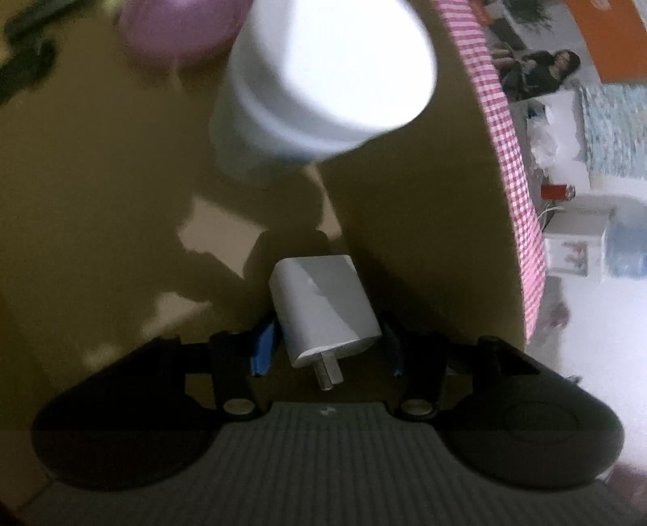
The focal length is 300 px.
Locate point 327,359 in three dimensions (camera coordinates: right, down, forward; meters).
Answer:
(0.000, 0.044, 0.116)

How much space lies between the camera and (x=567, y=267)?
1.15m

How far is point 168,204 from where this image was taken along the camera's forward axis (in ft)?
0.49

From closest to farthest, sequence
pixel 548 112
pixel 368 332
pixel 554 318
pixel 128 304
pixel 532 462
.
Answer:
pixel 532 462
pixel 368 332
pixel 128 304
pixel 548 112
pixel 554 318

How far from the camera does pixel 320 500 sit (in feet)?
0.11

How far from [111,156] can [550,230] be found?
1637mm

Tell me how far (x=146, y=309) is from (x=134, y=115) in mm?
111

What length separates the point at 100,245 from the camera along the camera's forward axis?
133 millimetres

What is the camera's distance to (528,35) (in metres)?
0.52

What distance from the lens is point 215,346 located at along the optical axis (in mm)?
87

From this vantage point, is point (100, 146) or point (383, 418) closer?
point (383, 418)

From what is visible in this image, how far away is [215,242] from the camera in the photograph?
0.534 ft

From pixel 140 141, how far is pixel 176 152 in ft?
0.08

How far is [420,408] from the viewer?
0.06m

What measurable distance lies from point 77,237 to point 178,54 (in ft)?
0.38

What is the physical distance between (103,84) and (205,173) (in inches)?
3.56

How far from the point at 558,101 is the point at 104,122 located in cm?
161.8

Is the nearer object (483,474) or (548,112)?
(483,474)

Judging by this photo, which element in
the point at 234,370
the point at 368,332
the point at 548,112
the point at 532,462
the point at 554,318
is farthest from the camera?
the point at 554,318

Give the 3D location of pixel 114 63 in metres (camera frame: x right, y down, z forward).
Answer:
(-0.127, -0.112, 0.121)

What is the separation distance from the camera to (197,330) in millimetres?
161

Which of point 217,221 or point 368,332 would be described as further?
point 217,221

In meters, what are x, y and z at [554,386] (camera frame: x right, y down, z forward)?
(0.056, 0.033, 0.053)
